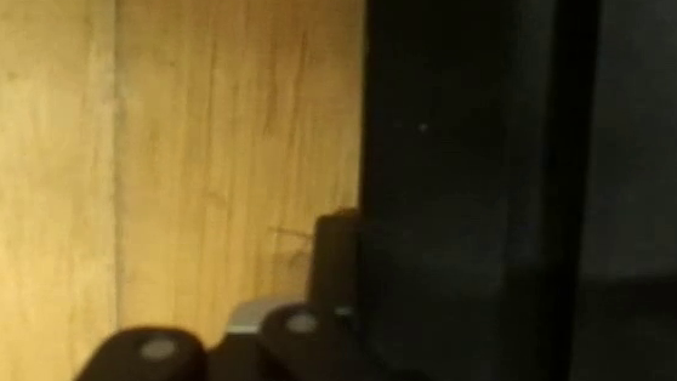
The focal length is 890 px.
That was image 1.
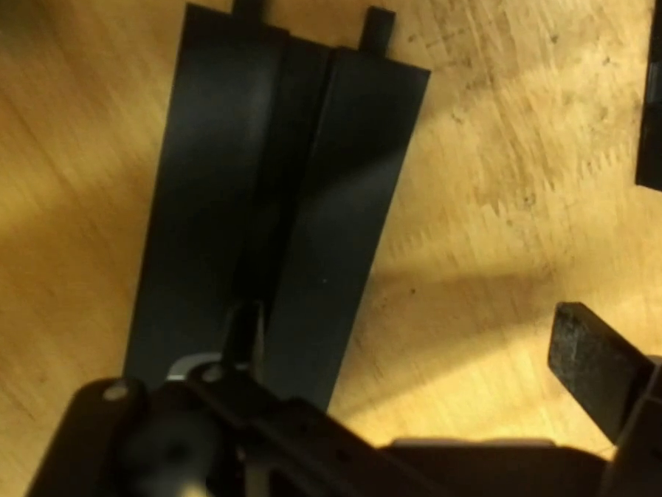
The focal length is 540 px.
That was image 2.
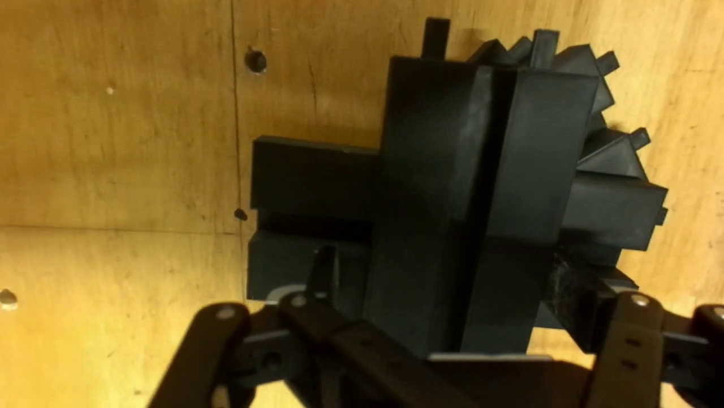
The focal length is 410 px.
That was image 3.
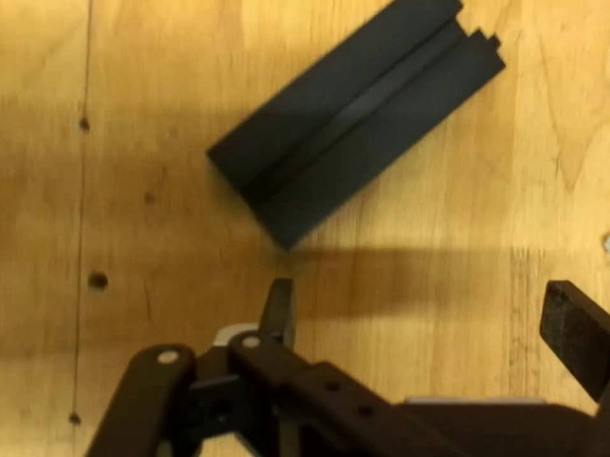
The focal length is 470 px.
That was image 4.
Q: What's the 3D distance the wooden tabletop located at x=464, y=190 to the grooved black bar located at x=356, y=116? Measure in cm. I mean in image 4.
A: 7.5
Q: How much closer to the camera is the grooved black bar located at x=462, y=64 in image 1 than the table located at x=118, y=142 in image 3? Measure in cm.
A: 4.8
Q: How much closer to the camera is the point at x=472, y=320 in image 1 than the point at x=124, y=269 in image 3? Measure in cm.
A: 5.8
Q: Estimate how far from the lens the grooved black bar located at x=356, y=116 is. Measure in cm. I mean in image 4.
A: 24.2
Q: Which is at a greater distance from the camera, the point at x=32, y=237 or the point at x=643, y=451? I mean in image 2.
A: point at x=32, y=237
